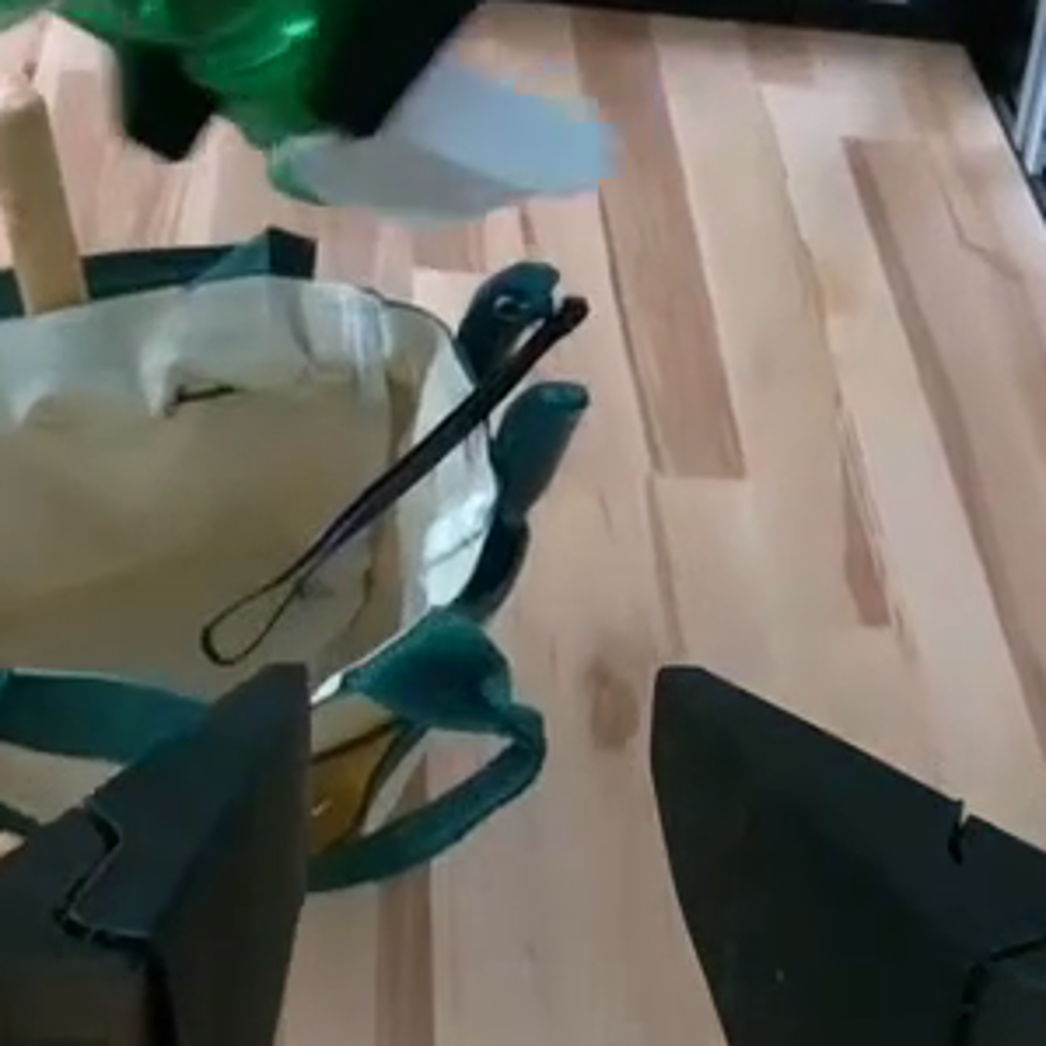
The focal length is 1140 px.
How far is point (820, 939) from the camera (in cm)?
7.4
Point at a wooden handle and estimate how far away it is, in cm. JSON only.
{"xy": [12, 110], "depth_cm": 25.0}
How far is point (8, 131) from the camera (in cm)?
25.2
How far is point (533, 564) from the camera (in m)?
0.422
